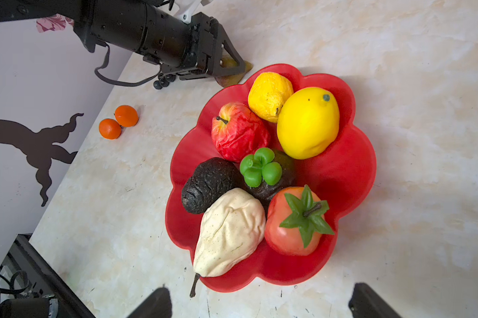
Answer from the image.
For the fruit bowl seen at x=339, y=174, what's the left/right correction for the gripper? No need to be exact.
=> right by 8 centimetres
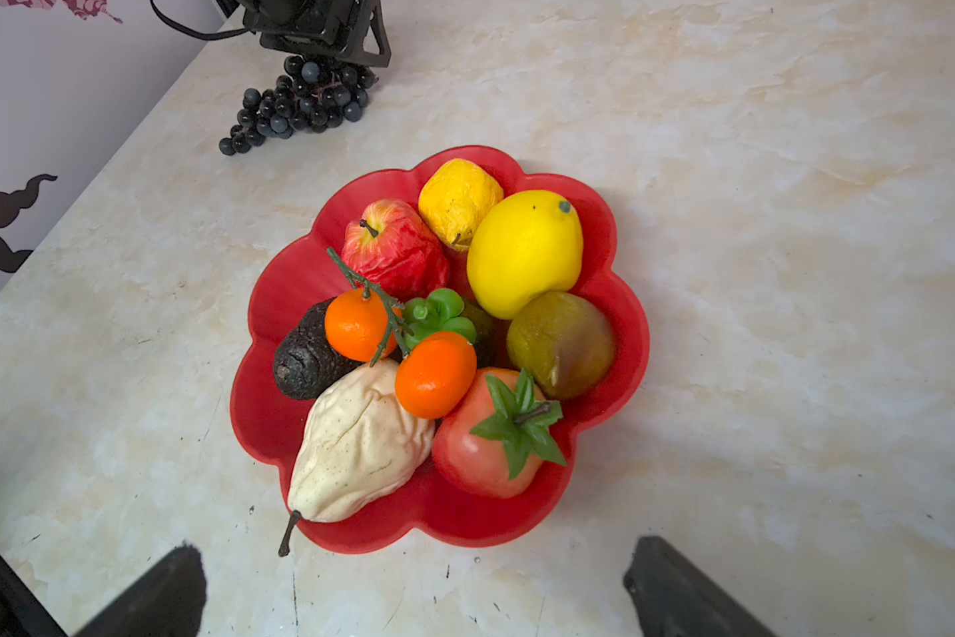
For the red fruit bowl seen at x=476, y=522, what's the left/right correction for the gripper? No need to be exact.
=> right by 3 centimetres
